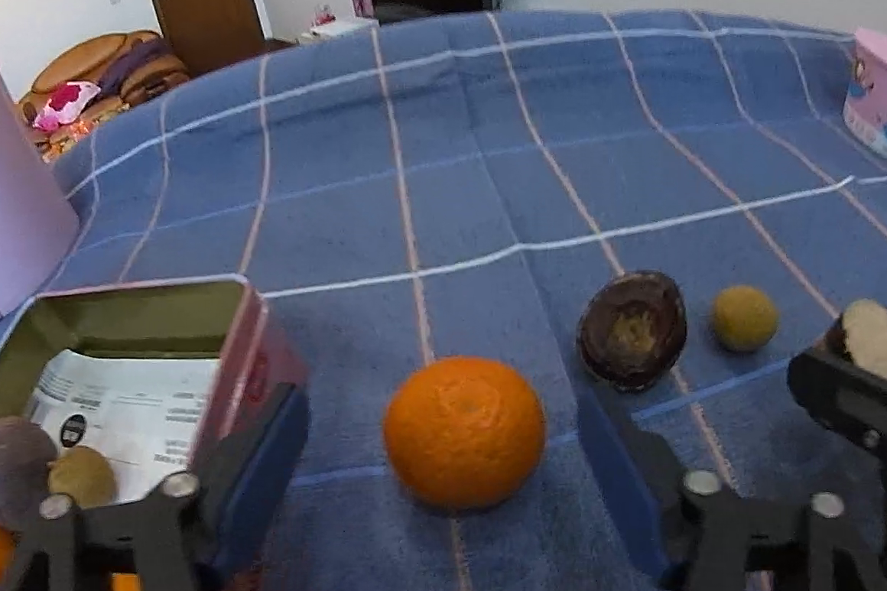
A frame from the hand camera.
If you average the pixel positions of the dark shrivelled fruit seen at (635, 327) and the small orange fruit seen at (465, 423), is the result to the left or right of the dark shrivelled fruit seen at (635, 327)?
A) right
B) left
B
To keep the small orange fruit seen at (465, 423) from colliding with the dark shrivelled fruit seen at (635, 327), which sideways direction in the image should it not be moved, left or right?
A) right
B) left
A
